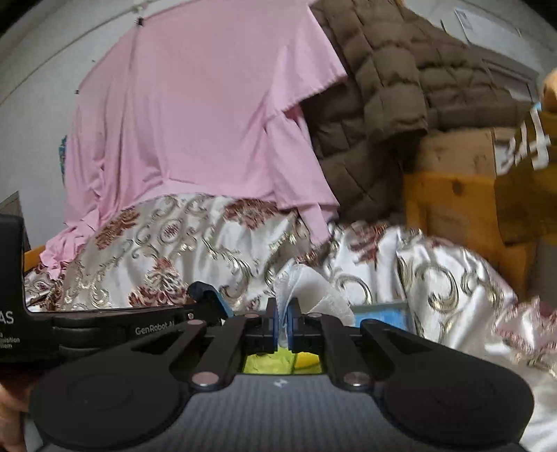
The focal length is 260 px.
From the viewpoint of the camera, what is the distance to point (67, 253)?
62.0cm

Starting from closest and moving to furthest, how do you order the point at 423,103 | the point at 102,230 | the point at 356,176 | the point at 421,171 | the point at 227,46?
the point at 423,103, the point at 421,171, the point at 356,176, the point at 102,230, the point at 227,46

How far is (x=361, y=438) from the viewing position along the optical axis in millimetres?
36

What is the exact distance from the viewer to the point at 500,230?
0.722 ft

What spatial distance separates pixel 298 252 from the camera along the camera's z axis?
492 millimetres

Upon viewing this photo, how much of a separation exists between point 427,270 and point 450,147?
0.236 meters

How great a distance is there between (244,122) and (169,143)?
11.12 inches

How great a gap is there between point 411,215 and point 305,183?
240mm

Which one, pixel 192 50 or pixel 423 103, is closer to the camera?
pixel 423 103

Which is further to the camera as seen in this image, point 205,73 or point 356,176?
point 205,73

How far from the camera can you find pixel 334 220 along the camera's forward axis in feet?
1.893

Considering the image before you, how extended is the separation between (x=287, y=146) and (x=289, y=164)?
44 millimetres

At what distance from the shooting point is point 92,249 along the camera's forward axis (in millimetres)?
528

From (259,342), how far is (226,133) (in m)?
0.882

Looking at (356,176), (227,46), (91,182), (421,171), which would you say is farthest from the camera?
(91,182)

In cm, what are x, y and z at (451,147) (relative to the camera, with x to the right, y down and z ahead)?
(28.3, -15.8, 34.3)

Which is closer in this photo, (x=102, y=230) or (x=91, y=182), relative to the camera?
(x=102, y=230)

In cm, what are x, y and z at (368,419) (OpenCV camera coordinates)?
(1.7, 3.6, 4.0)

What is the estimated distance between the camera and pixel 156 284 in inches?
17.93

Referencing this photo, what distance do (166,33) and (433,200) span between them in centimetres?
117.8

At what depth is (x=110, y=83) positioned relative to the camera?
0.791m

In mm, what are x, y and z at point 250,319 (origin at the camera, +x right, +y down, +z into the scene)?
(-12, 30, 96)

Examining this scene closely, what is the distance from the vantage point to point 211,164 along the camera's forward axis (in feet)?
2.755
